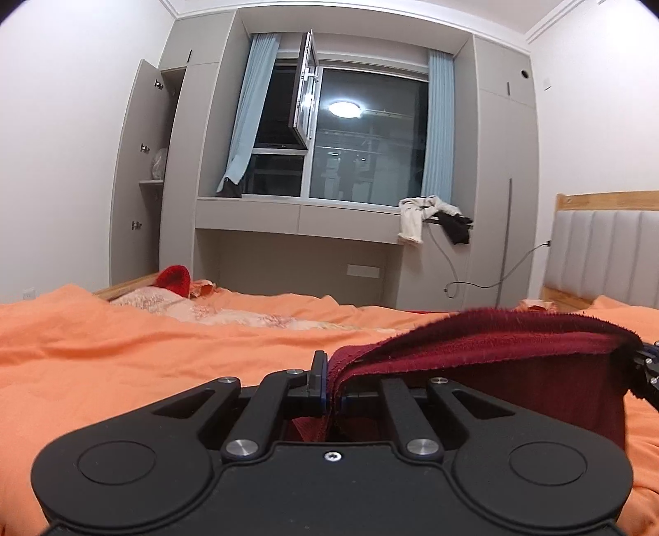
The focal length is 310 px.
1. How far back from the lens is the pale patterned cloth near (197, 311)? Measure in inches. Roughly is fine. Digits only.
38
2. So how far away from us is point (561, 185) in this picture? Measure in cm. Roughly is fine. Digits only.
159
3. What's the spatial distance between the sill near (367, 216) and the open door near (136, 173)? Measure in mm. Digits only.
1657
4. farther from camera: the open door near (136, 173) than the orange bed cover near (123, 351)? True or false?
true
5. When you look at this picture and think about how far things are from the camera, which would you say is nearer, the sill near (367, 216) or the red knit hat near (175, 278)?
red knit hat
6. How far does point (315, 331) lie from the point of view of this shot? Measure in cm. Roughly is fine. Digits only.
75
